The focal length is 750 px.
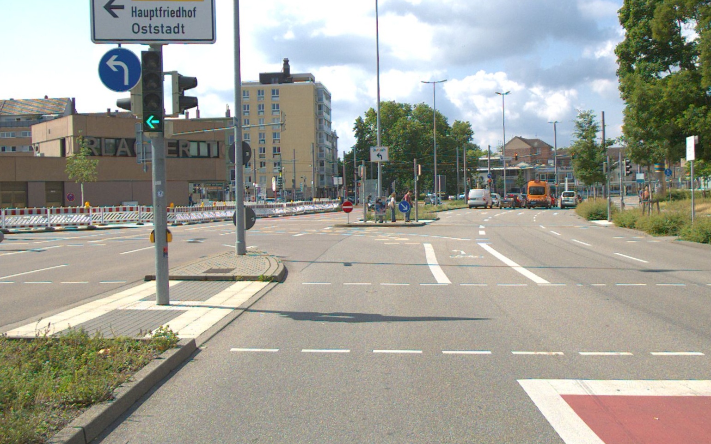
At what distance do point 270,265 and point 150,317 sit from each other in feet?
18.5

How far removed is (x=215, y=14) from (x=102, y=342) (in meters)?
5.14

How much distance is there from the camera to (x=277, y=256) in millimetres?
18692

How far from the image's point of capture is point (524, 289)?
12.7 m

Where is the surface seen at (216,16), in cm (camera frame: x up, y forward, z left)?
(277, 1050, 197)

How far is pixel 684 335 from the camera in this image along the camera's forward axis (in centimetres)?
842

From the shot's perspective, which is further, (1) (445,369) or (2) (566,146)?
(2) (566,146)

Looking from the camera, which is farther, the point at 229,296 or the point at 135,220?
the point at 135,220

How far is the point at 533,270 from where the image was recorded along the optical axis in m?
16.0

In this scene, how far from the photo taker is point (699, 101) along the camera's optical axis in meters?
45.6

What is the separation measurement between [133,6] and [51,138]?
53.0m

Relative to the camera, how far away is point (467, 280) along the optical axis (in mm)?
13996

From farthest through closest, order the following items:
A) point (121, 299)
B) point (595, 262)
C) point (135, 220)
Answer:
point (135, 220) > point (595, 262) > point (121, 299)

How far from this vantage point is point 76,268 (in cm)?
1674

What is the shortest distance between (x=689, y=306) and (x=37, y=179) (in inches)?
2023

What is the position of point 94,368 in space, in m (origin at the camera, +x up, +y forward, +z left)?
(-1.15, 6.21, 2.14)

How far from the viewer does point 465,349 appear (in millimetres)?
7704

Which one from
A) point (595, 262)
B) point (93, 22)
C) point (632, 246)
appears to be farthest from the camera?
point (632, 246)

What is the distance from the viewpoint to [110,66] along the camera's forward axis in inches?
410

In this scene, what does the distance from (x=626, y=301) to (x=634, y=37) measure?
137 feet

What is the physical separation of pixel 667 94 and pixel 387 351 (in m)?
41.6

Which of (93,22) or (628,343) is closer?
(628,343)

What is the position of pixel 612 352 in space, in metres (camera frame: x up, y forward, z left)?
(-1.25, 7.46, -2.57)
